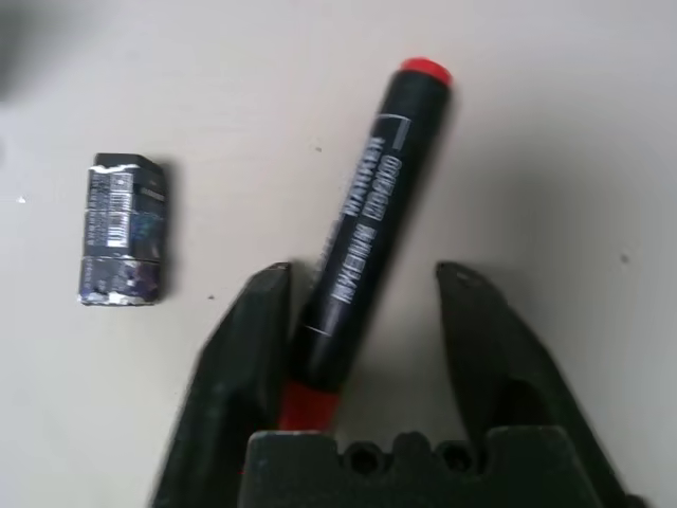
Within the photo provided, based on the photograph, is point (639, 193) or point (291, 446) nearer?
point (291, 446)

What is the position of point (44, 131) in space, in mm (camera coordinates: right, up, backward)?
(-91, 39, -132)

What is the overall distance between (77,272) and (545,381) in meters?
0.129

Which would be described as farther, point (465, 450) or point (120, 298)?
point (120, 298)

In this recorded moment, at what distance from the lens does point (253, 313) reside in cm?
9.4

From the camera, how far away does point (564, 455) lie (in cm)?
6.0

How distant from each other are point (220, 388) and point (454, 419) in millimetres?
71

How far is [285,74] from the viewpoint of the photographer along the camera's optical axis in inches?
5.00

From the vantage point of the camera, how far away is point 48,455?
0.121 meters

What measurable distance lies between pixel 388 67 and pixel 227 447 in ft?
0.362

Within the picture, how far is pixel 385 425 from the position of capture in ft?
0.385

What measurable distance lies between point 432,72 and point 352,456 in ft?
0.332

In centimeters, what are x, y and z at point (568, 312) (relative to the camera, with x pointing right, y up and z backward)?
(6.5, -1.6, -11.4)

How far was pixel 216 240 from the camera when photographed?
12.4 cm

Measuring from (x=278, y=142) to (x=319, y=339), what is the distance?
2.33 inches

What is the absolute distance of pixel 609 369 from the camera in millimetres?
111

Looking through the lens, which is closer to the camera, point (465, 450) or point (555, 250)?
point (465, 450)

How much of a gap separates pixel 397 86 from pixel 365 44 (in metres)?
0.021

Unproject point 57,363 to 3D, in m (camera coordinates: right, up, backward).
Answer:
(-0.082, -0.033, -0.123)

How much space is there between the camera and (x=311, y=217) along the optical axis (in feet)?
0.402

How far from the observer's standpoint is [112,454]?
11.9cm
